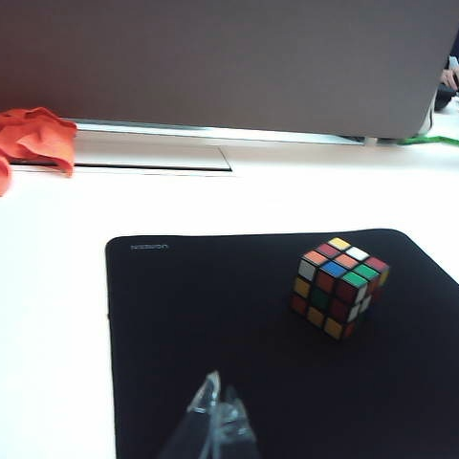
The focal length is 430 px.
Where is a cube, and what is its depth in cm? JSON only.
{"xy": [339, 281], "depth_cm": 34.8}
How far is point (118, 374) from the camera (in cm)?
30.3
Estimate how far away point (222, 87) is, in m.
0.700
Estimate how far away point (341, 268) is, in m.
0.360
